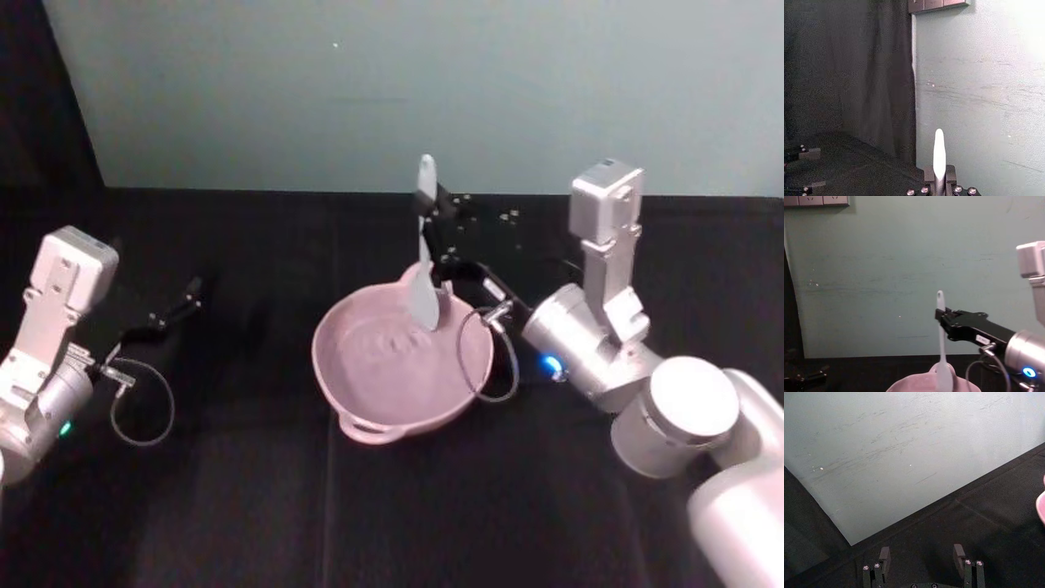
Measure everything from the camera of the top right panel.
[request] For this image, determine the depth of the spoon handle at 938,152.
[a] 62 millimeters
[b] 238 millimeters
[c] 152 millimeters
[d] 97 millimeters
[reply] c
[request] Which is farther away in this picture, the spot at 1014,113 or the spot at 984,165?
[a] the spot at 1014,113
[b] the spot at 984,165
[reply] b
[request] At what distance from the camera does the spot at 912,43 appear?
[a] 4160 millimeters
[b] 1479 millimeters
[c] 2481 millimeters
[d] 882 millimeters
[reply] d
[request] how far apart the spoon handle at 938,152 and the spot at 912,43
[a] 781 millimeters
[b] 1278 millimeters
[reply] a
